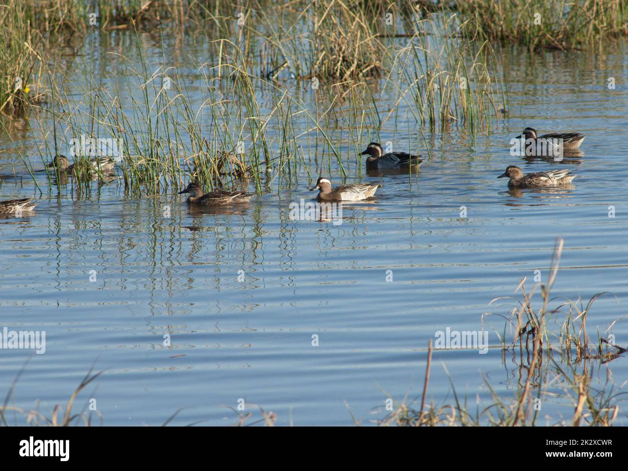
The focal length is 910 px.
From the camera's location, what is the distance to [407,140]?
1516 cm

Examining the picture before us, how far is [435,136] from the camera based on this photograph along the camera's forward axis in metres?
14.9

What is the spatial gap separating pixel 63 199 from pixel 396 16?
1518 centimetres

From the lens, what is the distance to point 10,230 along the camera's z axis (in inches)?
411

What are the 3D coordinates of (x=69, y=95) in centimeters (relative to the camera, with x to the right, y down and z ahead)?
(-471, -271, 1765)

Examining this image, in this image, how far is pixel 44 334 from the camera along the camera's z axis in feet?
22.9

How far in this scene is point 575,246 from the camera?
9.03m

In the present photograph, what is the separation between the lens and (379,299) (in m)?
7.56

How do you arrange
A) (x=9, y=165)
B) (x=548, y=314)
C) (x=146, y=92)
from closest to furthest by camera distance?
(x=548, y=314) < (x=146, y=92) < (x=9, y=165)

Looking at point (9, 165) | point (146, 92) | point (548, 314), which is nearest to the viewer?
point (548, 314)

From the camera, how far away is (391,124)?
638 inches

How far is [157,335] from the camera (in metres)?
6.90

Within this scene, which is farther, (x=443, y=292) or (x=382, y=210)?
(x=382, y=210)

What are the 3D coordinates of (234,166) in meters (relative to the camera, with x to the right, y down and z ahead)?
(-1.09, -0.94, 12.49)

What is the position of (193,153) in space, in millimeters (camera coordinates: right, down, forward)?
(-1597, -1087, 12120)

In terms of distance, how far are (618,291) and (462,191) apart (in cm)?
438

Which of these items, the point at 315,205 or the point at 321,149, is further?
the point at 321,149

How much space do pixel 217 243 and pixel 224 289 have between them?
5.96 ft

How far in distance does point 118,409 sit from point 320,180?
6.34m

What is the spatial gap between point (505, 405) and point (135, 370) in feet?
8.21

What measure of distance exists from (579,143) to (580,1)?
9369mm

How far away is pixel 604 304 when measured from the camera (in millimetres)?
7179

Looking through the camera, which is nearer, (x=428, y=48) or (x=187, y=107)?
(x=187, y=107)
